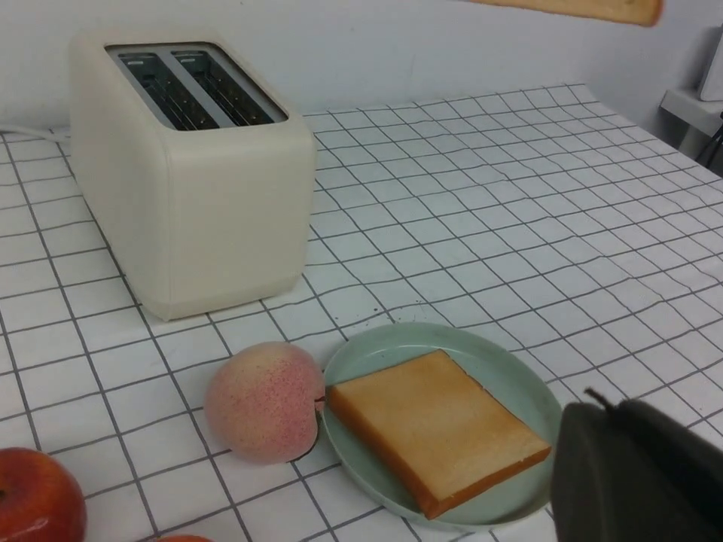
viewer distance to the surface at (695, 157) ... 134.3 centimeters
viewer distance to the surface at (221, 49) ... 55.7 centimeters
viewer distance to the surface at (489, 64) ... 102.2 centimeters
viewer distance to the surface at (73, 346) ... 49.2 centimeters
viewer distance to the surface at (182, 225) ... 45.5 centimeters
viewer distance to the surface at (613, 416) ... 10.9 centimeters
